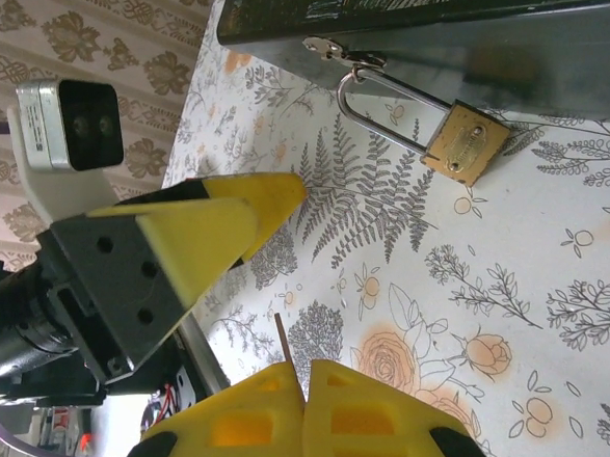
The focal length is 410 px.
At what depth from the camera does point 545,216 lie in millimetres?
158

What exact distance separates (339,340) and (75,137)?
175 millimetres

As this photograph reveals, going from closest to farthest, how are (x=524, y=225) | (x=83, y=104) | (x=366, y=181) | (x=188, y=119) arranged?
(x=524, y=225) → (x=83, y=104) → (x=366, y=181) → (x=188, y=119)

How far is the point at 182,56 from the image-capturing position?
0.64 m

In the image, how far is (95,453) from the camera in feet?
2.24

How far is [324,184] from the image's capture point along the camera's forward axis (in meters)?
0.28

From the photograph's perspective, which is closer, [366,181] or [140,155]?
[366,181]

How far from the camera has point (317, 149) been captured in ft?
0.96

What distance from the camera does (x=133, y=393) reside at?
0.41 m

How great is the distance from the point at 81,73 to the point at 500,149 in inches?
24.05

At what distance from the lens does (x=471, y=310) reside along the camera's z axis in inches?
6.92

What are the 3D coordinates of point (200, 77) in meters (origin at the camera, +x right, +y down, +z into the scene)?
(-0.145, -0.208, 0.553)

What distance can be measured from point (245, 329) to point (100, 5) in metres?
0.53

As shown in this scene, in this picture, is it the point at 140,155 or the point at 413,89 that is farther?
the point at 140,155

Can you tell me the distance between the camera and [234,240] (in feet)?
0.48

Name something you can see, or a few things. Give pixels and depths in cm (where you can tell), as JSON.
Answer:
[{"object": "padlock", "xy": [468, 138], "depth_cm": 17.0}, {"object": "key", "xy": [283, 345]}]

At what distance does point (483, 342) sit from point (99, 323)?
15.5 centimetres

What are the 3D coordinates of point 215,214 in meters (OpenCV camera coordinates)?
(-0.032, -0.005, 0.143)
